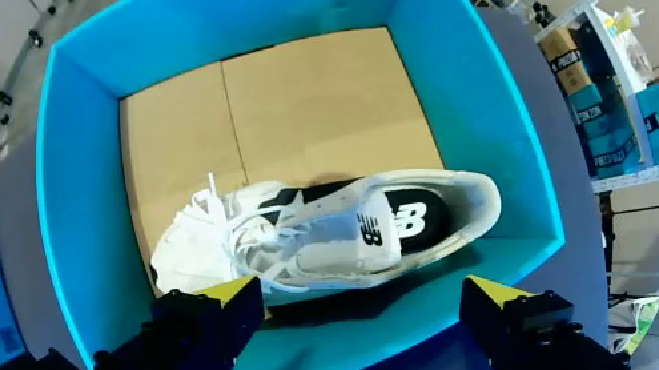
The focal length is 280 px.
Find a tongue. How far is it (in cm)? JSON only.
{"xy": [354, 240], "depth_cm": 17.9}
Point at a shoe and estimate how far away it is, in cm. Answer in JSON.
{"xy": [322, 240], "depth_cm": 18.0}
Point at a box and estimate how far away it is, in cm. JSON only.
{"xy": [192, 20], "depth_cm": 19.3}
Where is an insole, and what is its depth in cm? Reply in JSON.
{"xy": [422, 216], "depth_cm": 25.1}
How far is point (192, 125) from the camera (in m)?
0.256
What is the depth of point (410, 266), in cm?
19.3
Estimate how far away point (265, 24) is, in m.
0.249
